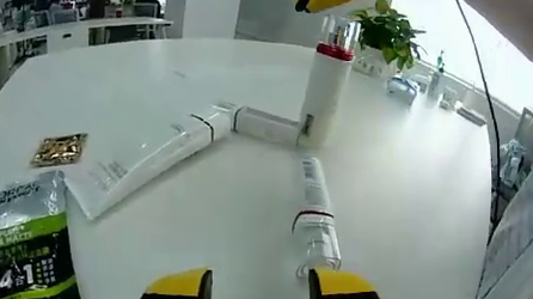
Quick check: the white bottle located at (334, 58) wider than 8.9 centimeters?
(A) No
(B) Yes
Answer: (A) No
